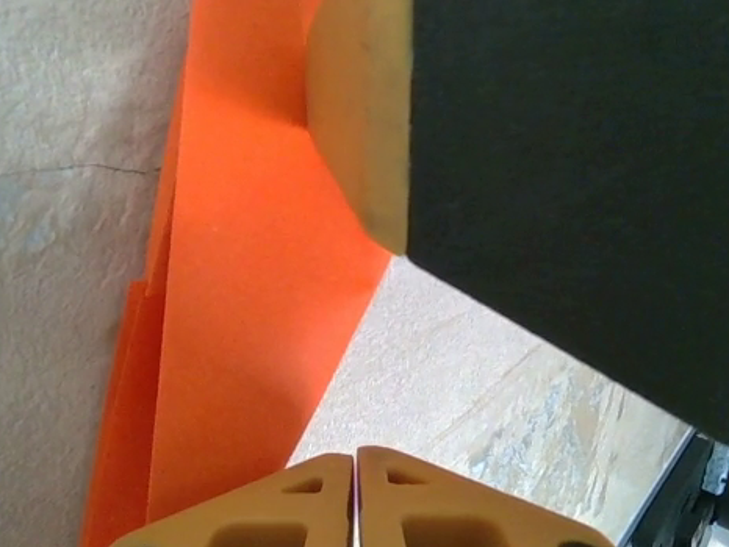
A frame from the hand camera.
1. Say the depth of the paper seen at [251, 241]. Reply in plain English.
0.092 m.
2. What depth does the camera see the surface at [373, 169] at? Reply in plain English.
Looks like 0.060 m.
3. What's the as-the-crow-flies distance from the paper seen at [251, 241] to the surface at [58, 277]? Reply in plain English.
About 0.027 m apart.
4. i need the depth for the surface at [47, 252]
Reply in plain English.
The camera is 0.077 m from the surface at [47, 252].
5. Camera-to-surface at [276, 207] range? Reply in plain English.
Depth: 0.093 m.
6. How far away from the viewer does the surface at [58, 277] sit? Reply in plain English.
It's roughly 0.078 m from the lens.
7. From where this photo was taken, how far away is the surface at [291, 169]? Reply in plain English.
Roughly 0.094 m.
